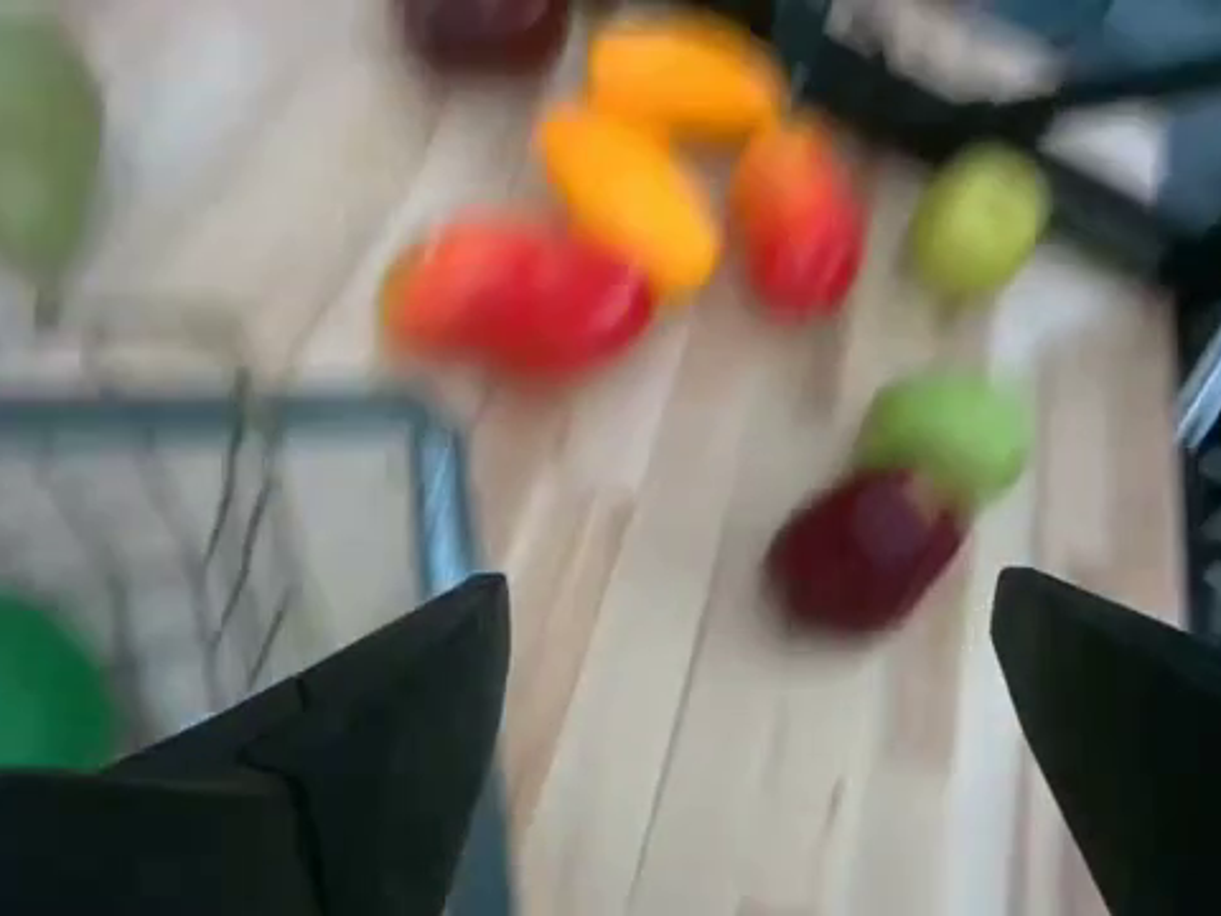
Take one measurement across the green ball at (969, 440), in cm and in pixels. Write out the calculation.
Actual span ~ 7.6 cm
Endpoints: (872, 404), (1027, 462)
Span in the image = sqrt((1027 - 872)**2 + (462 - 404)**2) = 165 px
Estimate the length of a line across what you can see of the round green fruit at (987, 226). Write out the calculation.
Actual span ~ 6.6 cm
Endpoints: (924, 195), (1031, 248)
Span in the image = sqrt((1031 - 924)**2 + (248 - 195)**2) = 119 px
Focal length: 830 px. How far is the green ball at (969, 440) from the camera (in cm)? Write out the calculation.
Distance = focal length * actual span / span in the image = 830 * 7.6 / 165 = 38.2 cm
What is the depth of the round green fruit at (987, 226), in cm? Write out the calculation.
Distance = focal length * actual span / span in the image = 830 * 6.6 / 119 = 46.0 cm
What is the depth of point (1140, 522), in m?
0.477
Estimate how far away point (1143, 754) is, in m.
0.077
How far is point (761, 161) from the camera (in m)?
0.428
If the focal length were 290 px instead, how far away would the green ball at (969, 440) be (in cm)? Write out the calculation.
Distance = focal length * actual span / span in the image = 290 * 7.6 / 165 = 13.4 cm
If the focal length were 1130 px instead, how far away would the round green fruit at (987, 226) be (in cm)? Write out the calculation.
Distance = focal length * actual span / span in the image = 1130 * 6.6 / 119 = 62.7 cm
